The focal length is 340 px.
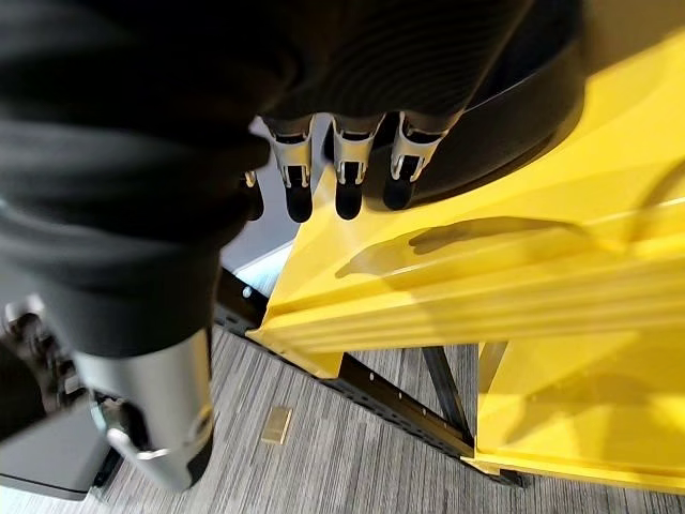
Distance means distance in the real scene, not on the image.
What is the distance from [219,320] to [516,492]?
619 millimetres

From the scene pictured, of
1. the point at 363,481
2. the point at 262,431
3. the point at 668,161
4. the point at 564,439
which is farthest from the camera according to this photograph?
the point at 262,431

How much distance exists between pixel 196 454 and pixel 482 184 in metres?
0.18

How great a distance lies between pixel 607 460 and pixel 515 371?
0.15m

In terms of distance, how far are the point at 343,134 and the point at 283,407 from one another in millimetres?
975

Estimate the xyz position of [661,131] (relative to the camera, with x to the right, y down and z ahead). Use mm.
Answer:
(131, -55, 130)

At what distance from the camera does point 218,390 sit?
47.15 inches

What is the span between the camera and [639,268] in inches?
4.58

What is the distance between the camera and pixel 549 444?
41.8 cm

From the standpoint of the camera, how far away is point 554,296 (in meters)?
0.14

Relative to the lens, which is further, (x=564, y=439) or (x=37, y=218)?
(x=564, y=439)

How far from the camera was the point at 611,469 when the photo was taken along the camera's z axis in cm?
36.7

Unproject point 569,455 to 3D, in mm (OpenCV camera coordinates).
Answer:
(288, 216, 399)

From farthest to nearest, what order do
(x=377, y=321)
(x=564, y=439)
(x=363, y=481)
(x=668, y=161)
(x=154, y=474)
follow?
(x=363, y=481), (x=564, y=439), (x=377, y=321), (x=668, y=161), (x=154, y=474)

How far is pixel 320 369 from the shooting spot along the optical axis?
305 mm

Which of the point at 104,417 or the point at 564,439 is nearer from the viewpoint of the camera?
the point at 104,417

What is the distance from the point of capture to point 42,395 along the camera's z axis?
8.43 inches

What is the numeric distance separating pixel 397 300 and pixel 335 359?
14.8 centimetres

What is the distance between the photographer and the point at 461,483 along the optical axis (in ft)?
2.11

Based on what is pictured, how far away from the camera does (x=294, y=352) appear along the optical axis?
0.29m

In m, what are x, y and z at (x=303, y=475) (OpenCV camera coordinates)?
(-0.057, 0.505, 0.843)

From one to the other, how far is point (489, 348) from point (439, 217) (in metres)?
0.44

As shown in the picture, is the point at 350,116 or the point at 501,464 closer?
the point at 350,116
